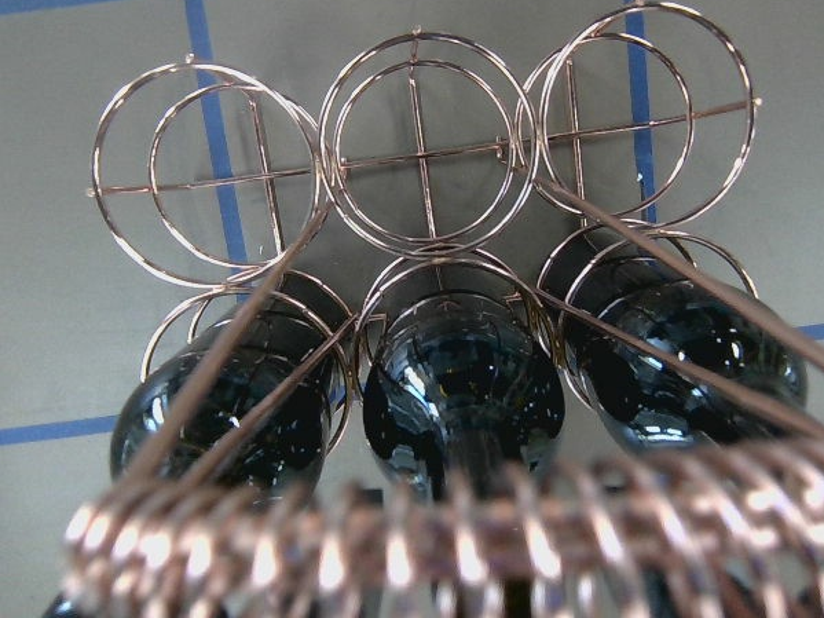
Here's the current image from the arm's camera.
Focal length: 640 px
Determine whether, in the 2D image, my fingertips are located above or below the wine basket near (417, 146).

Below.

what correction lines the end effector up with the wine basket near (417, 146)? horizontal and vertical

2.7 centimeters left, then 11.9 centimeters up.

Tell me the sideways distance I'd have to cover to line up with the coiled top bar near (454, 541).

1.0 centimeters left.

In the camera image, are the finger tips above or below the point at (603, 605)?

Above.

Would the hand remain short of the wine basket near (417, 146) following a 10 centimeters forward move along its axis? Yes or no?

Yes.

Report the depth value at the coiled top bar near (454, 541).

12.1 centimeters.

